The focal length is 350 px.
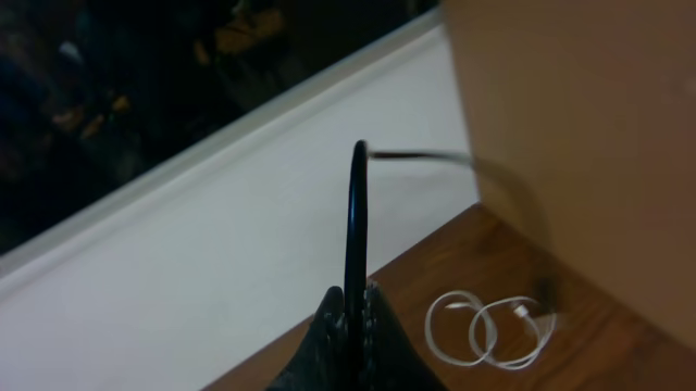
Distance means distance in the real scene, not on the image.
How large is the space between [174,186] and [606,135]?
503 mm

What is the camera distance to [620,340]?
48.0cm

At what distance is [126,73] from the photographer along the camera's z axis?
84.2 cm

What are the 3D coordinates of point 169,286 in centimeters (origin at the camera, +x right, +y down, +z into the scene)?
(-25.3, 13.3, 50.6)

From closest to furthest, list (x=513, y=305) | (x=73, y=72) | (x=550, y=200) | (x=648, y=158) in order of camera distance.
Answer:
(x=648, y=158) → (x=550, y=200) → (x=513, y=305) → (x=73, y=72)

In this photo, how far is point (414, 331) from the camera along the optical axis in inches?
23.11

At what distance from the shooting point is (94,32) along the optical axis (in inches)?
31.34

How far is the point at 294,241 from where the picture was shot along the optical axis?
57.2 cm

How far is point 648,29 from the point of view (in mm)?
284

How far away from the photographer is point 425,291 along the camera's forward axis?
0.632 metres

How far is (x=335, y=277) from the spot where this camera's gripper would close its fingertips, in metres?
0.573

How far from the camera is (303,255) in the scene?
594mm

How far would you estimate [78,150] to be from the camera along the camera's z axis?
0.887 m

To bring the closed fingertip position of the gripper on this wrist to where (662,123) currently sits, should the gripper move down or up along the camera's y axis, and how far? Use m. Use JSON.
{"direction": "up", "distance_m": 0.099}

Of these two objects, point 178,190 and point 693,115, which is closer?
point 693,115

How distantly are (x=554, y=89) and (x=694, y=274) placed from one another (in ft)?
0.825

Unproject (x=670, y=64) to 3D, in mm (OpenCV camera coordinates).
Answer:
(265, -105, 284)

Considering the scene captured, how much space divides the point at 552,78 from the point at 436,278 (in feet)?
1.263

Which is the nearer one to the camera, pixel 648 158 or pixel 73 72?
pixel 648 158

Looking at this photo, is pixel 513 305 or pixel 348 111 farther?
pixel 513 305

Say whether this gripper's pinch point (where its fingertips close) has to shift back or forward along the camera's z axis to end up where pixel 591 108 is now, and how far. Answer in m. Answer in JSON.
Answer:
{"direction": "forward", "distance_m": 0.276}

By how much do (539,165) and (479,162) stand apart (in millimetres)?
143

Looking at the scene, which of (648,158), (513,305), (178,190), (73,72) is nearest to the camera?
(648,158)

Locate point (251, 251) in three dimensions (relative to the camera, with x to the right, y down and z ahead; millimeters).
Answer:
(-143, 88, 543)

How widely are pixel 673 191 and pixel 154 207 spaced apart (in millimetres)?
576

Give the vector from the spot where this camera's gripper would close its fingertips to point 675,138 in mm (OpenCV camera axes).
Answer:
(298, -85, 220)

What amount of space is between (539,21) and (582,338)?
430 mm
